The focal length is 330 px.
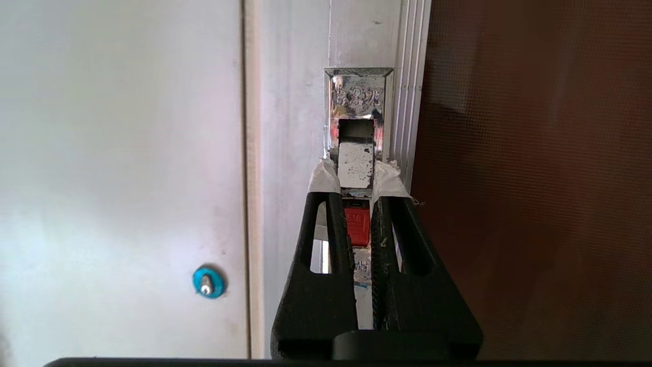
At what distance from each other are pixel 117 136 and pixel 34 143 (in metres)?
0.13

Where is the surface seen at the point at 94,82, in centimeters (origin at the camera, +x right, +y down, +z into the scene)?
(-27.9, -12.2, 38.9)

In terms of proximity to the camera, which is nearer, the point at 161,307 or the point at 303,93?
the point at 303,93

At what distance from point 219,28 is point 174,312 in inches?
14.57

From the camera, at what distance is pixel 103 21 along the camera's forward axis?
0.37 metres

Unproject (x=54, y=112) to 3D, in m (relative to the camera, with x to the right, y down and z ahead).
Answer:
(-0.344, -0.091, 0.409)

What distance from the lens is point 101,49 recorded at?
1.236 feet

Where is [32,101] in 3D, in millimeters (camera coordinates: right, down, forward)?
(-371, -106, 410)

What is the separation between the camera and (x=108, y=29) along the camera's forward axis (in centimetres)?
36.9

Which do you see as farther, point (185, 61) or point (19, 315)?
point (19, 315)

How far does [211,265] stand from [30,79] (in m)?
0.32

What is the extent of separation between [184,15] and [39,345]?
55.4 centimetres

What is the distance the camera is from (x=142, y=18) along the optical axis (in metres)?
0.36

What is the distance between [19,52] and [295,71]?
1.170 feet

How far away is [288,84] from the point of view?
31.5cm

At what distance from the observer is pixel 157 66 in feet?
1.21

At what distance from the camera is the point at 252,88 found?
325mm

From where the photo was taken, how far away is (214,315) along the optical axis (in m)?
0.43

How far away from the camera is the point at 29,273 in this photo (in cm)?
47.9

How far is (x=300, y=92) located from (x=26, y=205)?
0.43m
